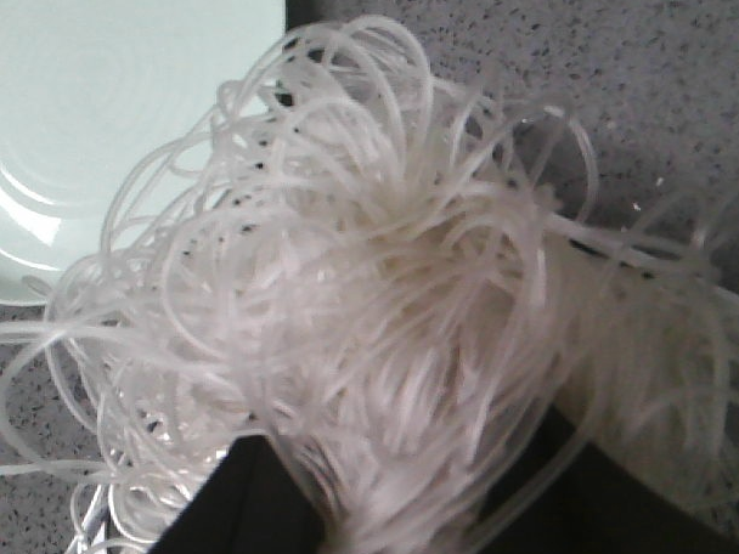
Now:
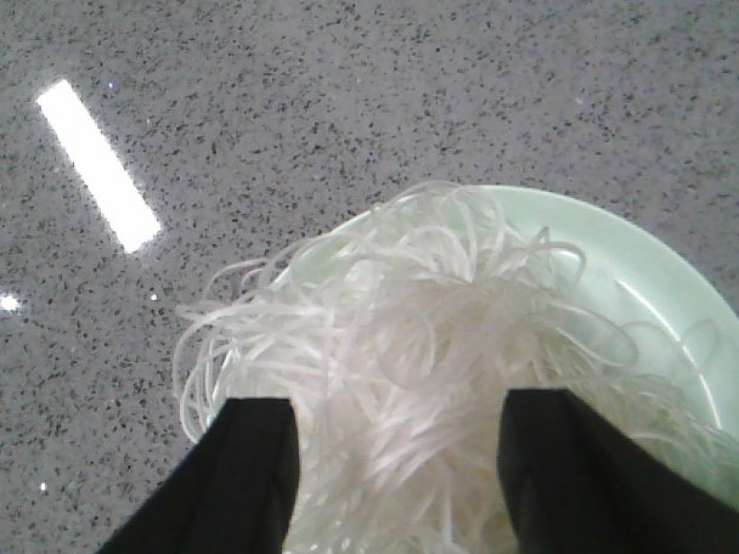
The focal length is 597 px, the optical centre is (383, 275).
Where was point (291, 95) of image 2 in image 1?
out of view
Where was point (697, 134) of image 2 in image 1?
out of view
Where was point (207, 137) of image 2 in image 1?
out of view
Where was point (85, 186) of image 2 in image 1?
out of view
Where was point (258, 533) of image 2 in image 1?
on the gripper
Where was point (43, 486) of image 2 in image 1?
out of view
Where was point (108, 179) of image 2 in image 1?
out of view
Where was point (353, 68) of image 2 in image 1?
out of view
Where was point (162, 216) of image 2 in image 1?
out of view
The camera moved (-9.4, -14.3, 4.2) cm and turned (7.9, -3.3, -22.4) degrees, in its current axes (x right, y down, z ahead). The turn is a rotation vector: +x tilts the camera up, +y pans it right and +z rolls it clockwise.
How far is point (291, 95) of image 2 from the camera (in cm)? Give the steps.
Same point in image 1: out of view, so can't triangulate
Depth by eye ≈ 28.1 cm
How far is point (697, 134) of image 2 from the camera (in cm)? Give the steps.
Same point in image 1: out of view, so can't triangulate
Depth by eye ≈ 23.3 cm
